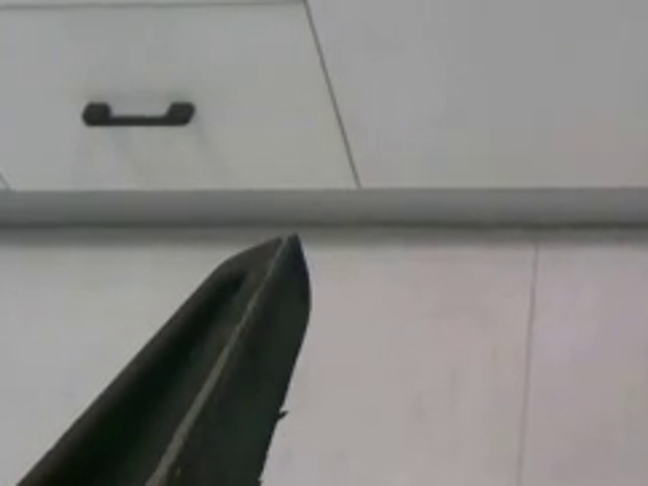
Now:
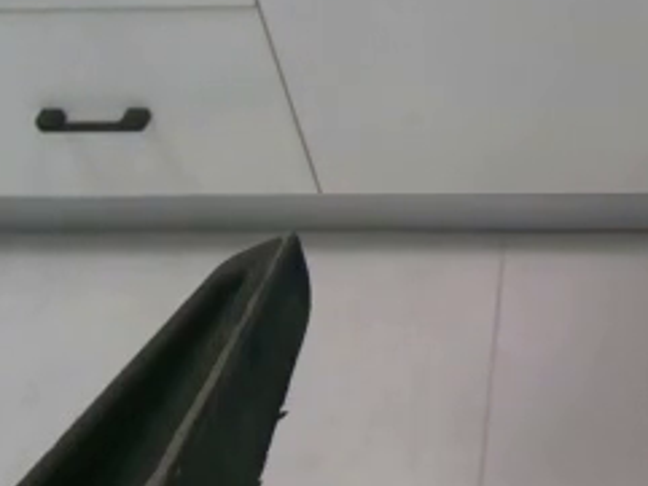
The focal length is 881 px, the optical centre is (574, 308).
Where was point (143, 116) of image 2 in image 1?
[187, 111]
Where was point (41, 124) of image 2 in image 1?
[87, 119]
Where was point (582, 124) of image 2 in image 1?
[620, 119]
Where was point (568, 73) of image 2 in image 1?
[608, 68]
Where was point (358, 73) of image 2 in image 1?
[401, 68]
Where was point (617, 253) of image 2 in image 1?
out of view
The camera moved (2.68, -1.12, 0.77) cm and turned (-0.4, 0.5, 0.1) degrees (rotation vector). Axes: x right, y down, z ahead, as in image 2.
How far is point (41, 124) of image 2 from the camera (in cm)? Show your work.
Same point in image 1: (87, 119)
Lens distortion: too large to triangulate
Depth ≈ 76.5 cm
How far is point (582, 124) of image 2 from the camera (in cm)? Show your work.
Same point in image 1: (620, 119)
Lens distortion: small
With the camera's turn undone = (620, 119) rotated by (0.4, -0.5, -0.1) degrees = (612, 113)
Disparity in x = 612 − 582 = 30 px
Pixels from centre = 612 − 574 = 38 px
Depth = (focal length × move right − pixels from centre × move ahead) / disparity = (881 × 2.68 − 38 × 0.77) / 30 = (2361.08 − 29.26) / 30 = 2331.82 / 30 = 77.7 cm
